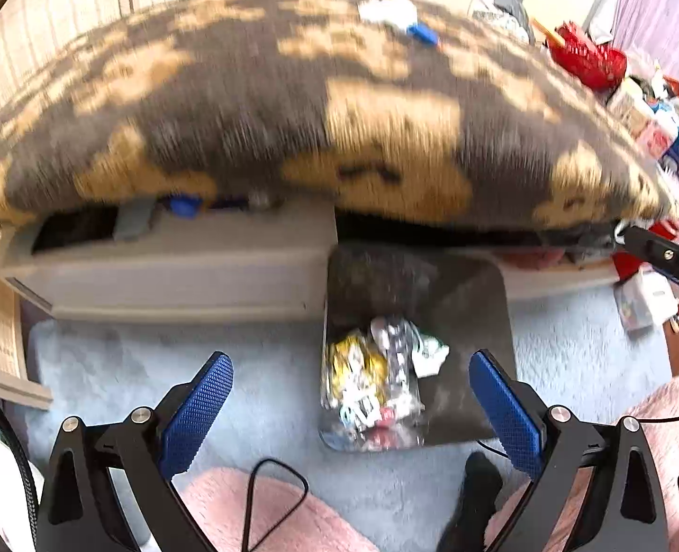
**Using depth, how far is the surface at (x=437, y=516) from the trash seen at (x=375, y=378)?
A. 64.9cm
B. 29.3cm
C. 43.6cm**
B.

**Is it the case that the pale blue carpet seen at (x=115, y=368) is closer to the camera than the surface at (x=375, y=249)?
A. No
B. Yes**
A.

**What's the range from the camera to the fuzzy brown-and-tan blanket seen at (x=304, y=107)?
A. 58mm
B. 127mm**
B.

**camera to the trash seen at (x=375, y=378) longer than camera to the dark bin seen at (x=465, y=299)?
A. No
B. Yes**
B.

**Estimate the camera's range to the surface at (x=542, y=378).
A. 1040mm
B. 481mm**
B.

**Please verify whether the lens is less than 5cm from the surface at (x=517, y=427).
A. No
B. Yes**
A.

